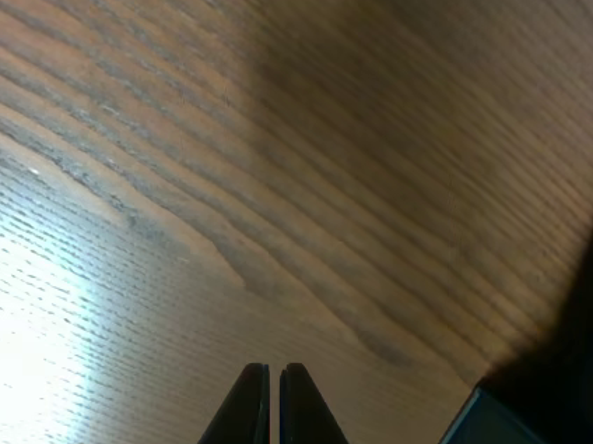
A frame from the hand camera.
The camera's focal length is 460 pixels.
The spot at pixel x=473, y=136 has a depth from the camera of 0.23 meters.
The spot at pixel x=469, y=210 sits 0.24 meters from the camera.
From the viewpoint of this photo, the spot at pixel x=31, y=407 is 0.20 meters away.
The depth of the spot at pixel x=193, y=395 is 0.22 meters.
The range from the camera to the spot at pixel x=434, y=55 is 0.21 meters.
The estimated distance from the spot at pixel x=31, y=407 to the spot at pixel x=474, y=219 is 0.24 meters.
The distance from the spot at pixel x=473, y=136 to the spot at pixel x=469, y=210 is 0.04 meters.
